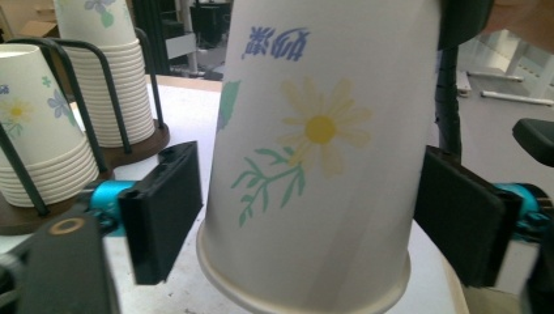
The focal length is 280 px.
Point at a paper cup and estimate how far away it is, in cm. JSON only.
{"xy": [328, 104], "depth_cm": 6.6}
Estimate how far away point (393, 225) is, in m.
0.08
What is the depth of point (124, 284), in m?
0.19
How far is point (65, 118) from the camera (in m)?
0.24
